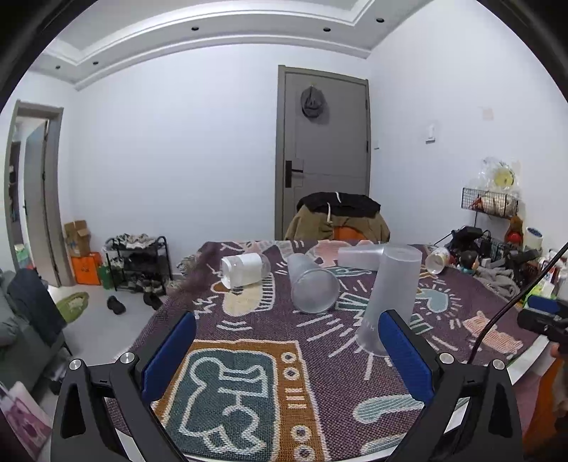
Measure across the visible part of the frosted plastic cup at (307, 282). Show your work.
Actual span ≈ 8.2 cm
Edges: (290, 285), (336, 279)
Apparent span = √((336 - 290)² + (285 - 279)²) = 46 px
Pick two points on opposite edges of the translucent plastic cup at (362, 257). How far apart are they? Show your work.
Actual span ≈ 6.6 cm
Edges: (362, 245), (362, 269)
Apparent span = 269 - 245 = 24 px
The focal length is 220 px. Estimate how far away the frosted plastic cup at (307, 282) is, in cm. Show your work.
Distance from the camera = focal length · actual span / apparent span = 220 · 8.2 / 46 = 39.2 cm
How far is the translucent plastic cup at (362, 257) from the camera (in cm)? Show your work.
Distance from the camera = focal length · actual span / apparent span = 220 · 6.6 / 24 = 60.5 cm
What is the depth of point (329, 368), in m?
0.256
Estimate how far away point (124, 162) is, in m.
1.541
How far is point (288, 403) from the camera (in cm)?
20.3
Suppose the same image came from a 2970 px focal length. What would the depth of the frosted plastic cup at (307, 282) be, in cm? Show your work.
Distance from the camera = focal length · actual span / apparent span = 2970 · 8.2 / 46 = 529.4 cm
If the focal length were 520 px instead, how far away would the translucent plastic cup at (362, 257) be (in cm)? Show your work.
Distance from the camera = focal length · actual span / apparent span = 520 · 6.6 / 24 = 143.0 cm
